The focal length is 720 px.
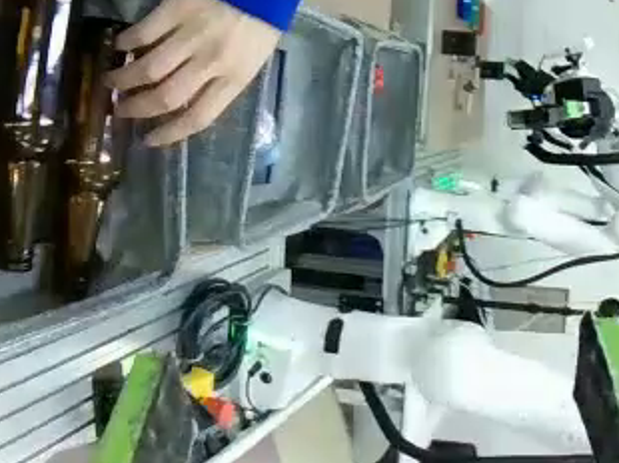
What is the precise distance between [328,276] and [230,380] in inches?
57.97

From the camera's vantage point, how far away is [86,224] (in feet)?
1.61

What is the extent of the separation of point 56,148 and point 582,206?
2104mm

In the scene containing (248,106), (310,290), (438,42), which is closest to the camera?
(248,106)

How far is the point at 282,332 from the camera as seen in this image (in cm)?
114.1

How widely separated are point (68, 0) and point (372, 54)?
550 mm

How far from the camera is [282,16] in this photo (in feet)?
1.54

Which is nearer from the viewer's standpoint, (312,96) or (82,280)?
(82,280)

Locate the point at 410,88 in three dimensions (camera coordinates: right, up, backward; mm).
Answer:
(168, 238, -1185)

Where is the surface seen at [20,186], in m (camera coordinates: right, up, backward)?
(-0.186, 0.026, -0.440)

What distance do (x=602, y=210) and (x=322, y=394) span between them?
4.338ft

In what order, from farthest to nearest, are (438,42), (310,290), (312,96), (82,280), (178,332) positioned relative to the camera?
(310,290), (438,42), (178,332), (312,96), (82,280)

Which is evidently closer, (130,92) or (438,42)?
(130,92)

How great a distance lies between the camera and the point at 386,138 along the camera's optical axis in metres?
1.21

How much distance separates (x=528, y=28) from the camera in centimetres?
389.7

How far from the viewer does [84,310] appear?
44.2cm

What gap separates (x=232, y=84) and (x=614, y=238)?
1.99 metres

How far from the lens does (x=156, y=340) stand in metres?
0.94

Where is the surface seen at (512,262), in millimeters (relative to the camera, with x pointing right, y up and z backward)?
(1016, -166, -3550)

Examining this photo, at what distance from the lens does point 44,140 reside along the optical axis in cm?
43.7

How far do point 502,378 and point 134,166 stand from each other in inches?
27.12

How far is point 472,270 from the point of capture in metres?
2.90

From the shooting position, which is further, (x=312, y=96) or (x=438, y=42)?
(x=438, y=42)
